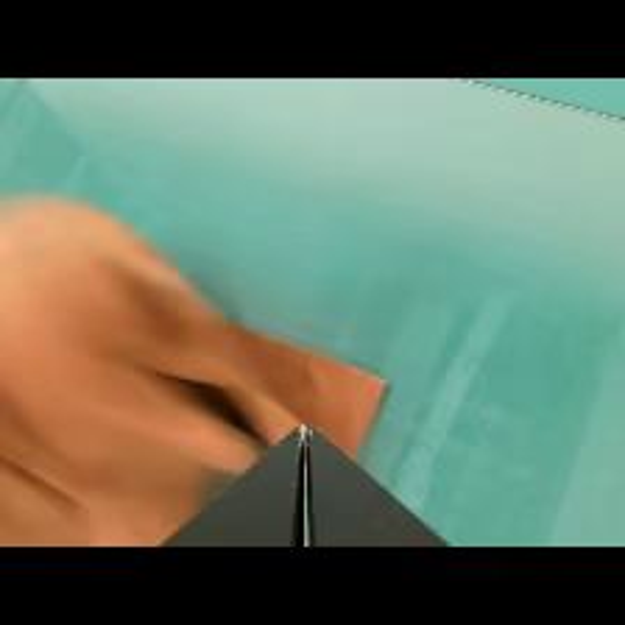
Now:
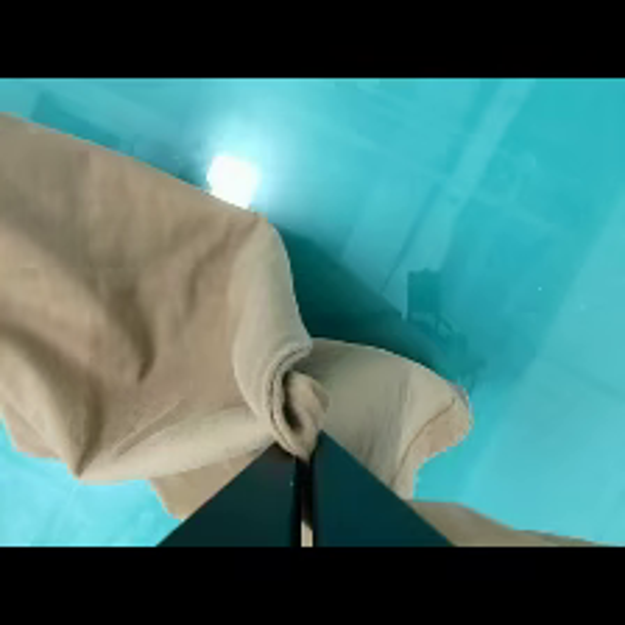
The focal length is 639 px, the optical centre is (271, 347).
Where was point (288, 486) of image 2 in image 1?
on the gripper
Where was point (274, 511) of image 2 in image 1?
on the gripper
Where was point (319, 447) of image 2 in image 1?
on the gripper
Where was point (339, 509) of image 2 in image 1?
on the gripper
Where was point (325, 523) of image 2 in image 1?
on the gripper
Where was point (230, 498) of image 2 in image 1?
on the gripper
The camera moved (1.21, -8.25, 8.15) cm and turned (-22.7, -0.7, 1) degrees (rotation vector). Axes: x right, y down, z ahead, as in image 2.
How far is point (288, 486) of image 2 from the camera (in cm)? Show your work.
Match in image 1: it moves with the camera, so can't triangulate
Depth ≈ 12.8 cm
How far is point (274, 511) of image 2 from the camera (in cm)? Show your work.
Match in image 1: it moves with the camera, so can't triangulate
Depth ≈ 11.6 cm
